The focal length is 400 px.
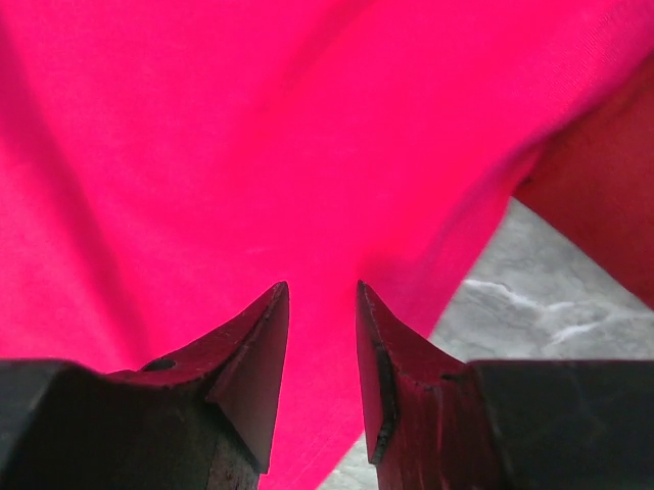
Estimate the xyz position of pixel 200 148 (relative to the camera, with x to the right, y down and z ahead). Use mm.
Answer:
(-62, -43, 184)

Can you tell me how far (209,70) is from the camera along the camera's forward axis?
0.171m

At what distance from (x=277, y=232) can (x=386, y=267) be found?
0.181 ft

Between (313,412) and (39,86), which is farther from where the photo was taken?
(313,412)

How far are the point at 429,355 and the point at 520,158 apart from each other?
0.382ft

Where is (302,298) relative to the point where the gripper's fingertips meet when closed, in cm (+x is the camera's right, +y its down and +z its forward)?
(-1.1, 1.0, 5.6)

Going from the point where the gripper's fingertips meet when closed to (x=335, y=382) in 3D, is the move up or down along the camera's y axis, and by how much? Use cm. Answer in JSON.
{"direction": "down", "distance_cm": 5.9}

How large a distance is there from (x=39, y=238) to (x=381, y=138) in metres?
0.189

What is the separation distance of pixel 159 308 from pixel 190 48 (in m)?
0.134

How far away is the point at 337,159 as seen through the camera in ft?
0.584

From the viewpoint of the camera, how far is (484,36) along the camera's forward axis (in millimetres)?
153

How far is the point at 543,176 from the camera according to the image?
0.534ft

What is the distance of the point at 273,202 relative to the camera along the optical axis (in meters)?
0.189

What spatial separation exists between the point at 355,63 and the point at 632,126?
10.4 cm

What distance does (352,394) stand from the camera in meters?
0.225

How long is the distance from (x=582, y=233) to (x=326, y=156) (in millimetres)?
112

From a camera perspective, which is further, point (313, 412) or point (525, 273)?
point (313, 412)

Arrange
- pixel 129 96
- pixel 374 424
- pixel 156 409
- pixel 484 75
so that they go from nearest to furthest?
pixel 156 409, pixel 374 424, pixel 484 75, pixel 129 96

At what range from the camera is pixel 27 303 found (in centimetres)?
23.2

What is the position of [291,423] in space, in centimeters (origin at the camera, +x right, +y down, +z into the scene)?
(-2.6, 10.7, 23.8)

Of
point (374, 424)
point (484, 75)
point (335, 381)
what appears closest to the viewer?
point (374, 424)

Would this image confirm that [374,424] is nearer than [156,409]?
No

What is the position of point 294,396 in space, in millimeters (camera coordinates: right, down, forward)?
(-23, 88, 231)

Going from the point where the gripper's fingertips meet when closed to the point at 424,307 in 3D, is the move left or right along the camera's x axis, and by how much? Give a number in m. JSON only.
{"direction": "right", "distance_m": 0.049}

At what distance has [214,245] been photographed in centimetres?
20.1

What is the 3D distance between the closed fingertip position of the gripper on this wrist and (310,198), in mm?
54

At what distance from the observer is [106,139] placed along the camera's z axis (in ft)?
0.616
